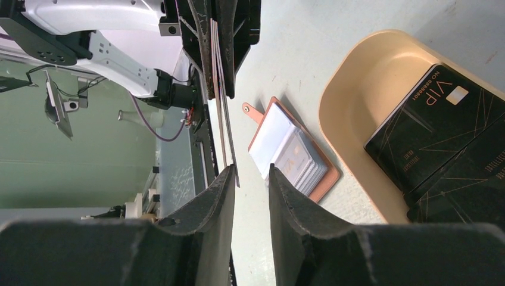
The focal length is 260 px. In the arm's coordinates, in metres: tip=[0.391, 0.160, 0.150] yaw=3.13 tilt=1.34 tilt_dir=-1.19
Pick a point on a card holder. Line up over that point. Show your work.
Card holder: at (330, 178)
Going straight down, the gripper lands at: (359, 180)
Error right in the picture ≈ -0.062 m
Error up in the picture ≈ 0.008 m
Picture right, in the arm's axes = (cos(yaw), sin(yaw)) = (cos(3.13), sin(3.13)) = (-1.000, 0.012)
Picture up, in the arm's axes = (-sin(yaw), cos(yaw)) = (-0.012, -1.000)
Move = error right * picture right + error up * picture up = -0.062 * (-1.000, 0.012) + 0.008 * (-0.012, -1.000) = (0.062, -0.009) m
Target = tip + move = (0.391, 0.160) + (0.062, -0.009) = (0.453, 0.151) m
Length of the move = sqrt(0.062^2 + (-0.009)^2) = 0.063 m
Lined up already (within 0.02 m)? 0.063 >= 0.02, so no
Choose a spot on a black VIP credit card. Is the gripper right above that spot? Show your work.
Black VIP credit card: at (448, 109)
Going straight down, the gripper lands at: (359, 180)
Error right in the picture ≈ 0.058 m
Error up in the picture ≈ 0.046 m
Picture right, in the arm's axes = (cos(yaw), sin(yaw)) = (cos(3.13), sin(3.13)) = (-1.000, 0.012)
Picture up, in the arm's axes = (-sin(yaw), cos(yaw)) = (-0.012, -1.000)
Move = error right * picture right + error up * picture up = 0.058 * (-1.000, 0.012) + 0.046 * (-0.012, -1.000) = (-0.059, -0.045) m
Target = tip + move = (0.391, 0.160) + (-0.059, -0.045) = (0.332, 0.115) m
Length of the move = sqrt((-0.059)^2 + (-0.045)^2) = 0.074 m
Lined up (within 0.02 m)? 0.074 >= 0.02, so no
